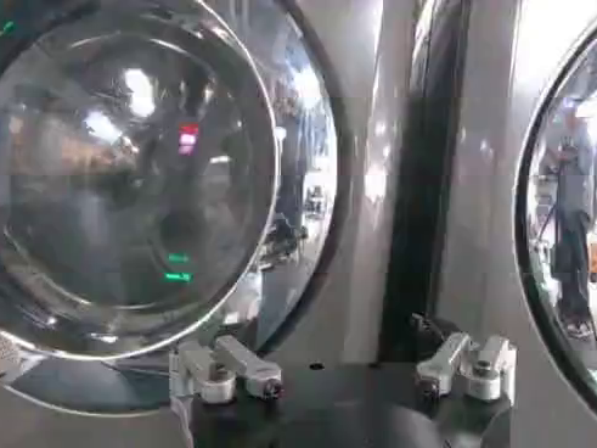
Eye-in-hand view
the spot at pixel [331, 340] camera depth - 473 mm
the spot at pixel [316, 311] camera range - 477 mm
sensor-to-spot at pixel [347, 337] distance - 472 mm
